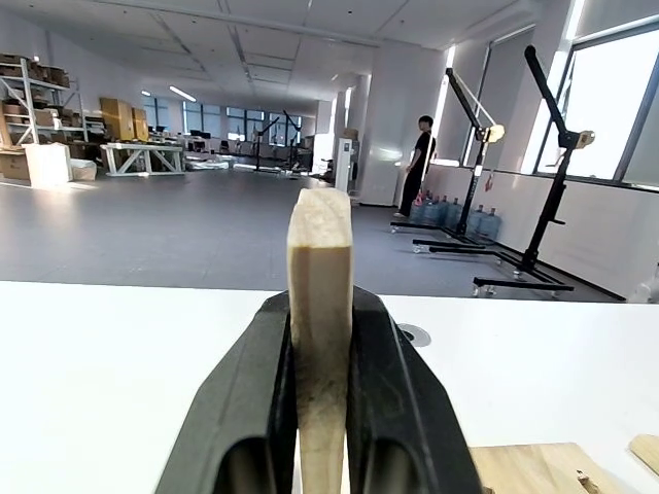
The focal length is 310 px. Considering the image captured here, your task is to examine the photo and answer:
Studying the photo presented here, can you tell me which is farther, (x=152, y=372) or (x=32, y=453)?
(x=152, y=372)

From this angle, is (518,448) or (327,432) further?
(518,448)

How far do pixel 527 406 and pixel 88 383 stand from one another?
0.47 meters

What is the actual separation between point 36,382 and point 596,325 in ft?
2.62

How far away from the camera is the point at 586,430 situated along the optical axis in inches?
12.73

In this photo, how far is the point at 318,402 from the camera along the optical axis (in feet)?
0.24

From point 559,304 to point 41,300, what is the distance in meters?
0.89

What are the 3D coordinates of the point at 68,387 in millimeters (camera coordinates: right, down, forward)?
(-256, 116, 306)

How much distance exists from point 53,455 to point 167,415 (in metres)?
0.08

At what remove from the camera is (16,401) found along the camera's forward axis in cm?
28.2

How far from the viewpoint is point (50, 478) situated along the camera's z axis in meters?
0.23

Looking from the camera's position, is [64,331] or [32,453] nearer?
[32,453]

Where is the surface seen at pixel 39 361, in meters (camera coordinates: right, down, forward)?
(-0.311, 0.099, 0.333)

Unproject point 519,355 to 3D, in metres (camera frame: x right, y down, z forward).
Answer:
(0.267, 0.120, 0.440)

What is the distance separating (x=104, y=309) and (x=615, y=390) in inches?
26.79

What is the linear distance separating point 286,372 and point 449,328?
0.47 meters

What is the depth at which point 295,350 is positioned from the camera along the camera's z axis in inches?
2.73

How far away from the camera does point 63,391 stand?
302 millimetres

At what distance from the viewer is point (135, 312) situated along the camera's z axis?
441 millimetres

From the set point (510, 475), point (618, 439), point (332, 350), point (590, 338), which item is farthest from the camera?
point (590, 338)

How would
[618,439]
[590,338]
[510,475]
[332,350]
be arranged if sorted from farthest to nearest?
1. [590,338]
2. [618,439]
3. [510,475]
4. [332,350]

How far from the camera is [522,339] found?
480 millimetres

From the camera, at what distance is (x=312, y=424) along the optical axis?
0.254 feet
